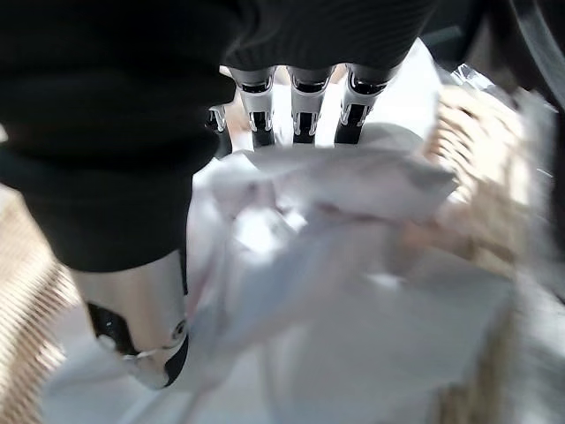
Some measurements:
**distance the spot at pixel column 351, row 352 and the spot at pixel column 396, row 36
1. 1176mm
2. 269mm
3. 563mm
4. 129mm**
4.

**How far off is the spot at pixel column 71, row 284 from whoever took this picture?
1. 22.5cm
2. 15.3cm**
1.

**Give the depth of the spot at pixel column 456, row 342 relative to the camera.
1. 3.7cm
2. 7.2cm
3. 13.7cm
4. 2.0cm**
3.

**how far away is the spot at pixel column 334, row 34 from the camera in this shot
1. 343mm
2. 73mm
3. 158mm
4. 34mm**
2.

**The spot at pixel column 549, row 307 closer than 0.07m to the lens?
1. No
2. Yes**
1.

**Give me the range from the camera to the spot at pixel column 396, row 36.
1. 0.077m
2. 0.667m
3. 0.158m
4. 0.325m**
1.

